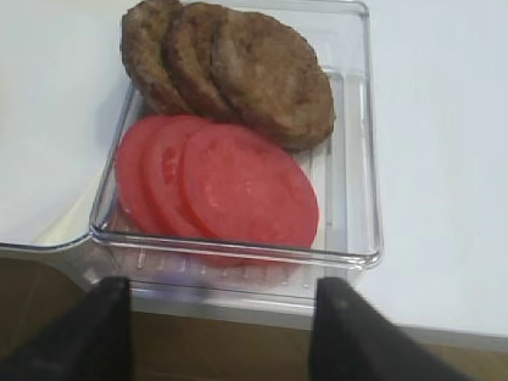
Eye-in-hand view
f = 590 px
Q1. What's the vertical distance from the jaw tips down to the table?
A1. 0.158m

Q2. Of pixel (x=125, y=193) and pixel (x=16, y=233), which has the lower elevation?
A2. pixel (x=16, y=233)

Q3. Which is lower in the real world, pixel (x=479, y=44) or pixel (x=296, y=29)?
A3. pixel (x=479, y=44)

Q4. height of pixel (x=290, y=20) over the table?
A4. 0.035m

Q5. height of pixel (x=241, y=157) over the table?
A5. 0.033m

